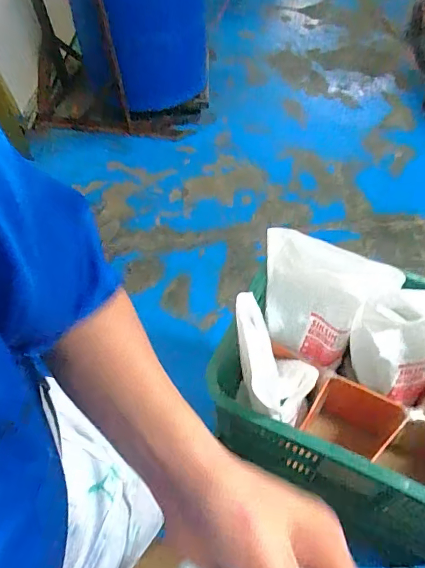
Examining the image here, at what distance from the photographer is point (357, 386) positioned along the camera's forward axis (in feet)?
2.531

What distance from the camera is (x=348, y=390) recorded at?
31.01 inches

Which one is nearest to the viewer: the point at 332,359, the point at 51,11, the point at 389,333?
the point at 389,333

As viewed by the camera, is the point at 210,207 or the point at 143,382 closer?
the point at 143,382

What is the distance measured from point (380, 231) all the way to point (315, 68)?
1.027 metres

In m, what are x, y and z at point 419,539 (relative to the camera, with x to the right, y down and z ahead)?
(0.337, 0.415, 0.692)

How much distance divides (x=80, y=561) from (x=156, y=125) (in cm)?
187.8

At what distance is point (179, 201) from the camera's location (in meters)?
1.752

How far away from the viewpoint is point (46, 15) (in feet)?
6.054

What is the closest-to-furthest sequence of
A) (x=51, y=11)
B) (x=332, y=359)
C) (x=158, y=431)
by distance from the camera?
1. (x=158, y=431)
2. (x=332, y=359)
3. (x=51, y=11)

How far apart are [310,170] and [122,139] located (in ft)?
2.902

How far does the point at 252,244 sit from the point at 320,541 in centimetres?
130.7

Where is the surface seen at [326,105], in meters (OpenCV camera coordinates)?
(0.579, -0.902, 2.155)

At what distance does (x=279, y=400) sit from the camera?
22.97 inches

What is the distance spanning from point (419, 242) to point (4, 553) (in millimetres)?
1605

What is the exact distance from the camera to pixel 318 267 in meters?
0.704

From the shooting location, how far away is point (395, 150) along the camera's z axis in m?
1.765

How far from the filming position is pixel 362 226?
1587mm

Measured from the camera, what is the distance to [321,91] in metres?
2.128

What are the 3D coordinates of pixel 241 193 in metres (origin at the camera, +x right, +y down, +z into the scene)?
(0.114, -0.349, 1.651)

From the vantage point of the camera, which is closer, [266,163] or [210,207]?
[210,207]

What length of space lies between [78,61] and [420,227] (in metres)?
1.645
